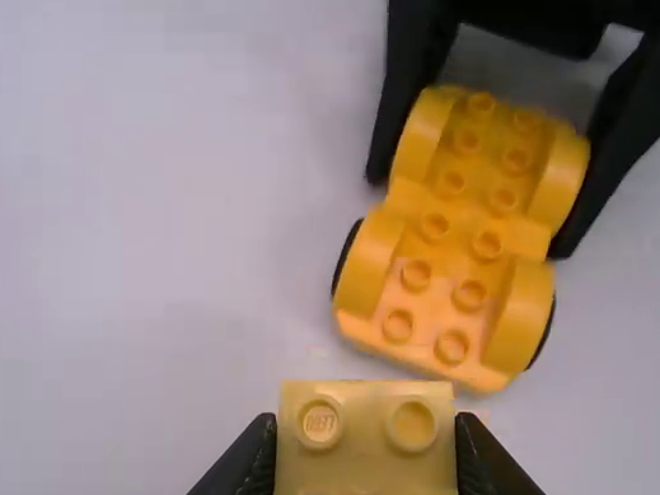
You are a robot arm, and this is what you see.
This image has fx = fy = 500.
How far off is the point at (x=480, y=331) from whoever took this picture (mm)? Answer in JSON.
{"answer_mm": 134}
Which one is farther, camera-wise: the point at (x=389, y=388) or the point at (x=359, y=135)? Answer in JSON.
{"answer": "point at (x=359, y=135)"}
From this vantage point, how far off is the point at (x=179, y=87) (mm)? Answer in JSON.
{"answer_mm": 196}
